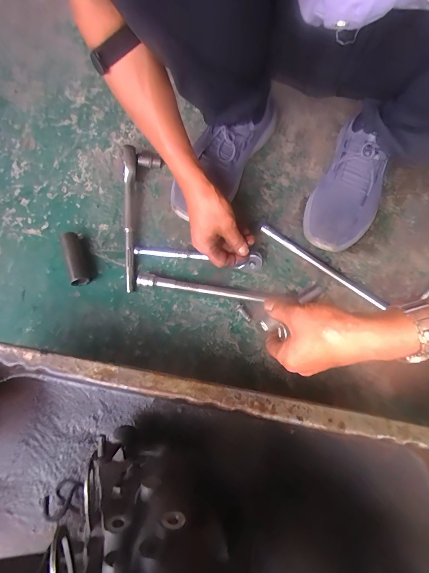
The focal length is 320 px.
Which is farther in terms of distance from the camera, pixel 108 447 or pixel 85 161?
pixel 85 161

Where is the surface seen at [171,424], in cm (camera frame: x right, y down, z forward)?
(-5.8, 18.3, 42.6)

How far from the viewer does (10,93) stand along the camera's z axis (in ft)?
1.931

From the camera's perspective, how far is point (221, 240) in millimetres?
460

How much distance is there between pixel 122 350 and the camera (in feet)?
1.500

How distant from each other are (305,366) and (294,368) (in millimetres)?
11

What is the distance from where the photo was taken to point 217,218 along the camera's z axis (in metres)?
0.423

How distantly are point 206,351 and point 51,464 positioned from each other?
24.2 cm

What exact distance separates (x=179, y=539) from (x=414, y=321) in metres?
0.252

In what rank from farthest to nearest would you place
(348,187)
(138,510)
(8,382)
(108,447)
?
(348,187), (8,382), (108,447), (138,510)

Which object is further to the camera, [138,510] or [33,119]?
[33,119]

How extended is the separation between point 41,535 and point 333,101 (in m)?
0.781

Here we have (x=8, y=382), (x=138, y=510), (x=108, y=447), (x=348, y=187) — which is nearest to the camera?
(x=138, y=510)

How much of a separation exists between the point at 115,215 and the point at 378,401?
19.03 inches

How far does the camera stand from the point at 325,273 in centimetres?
50.0

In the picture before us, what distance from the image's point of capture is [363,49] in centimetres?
33.0

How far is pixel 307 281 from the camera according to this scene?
49.9cm

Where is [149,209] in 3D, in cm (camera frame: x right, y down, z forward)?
(-10.7, -12.8, 53.1)

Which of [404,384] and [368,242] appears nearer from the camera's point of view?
[404,384]

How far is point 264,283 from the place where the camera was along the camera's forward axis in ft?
1.630

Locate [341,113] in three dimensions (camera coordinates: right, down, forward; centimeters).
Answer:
(22.7, -30.9, 57.2)

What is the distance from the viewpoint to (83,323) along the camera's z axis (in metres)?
0.471

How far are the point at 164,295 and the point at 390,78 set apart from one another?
38.7 centimetres
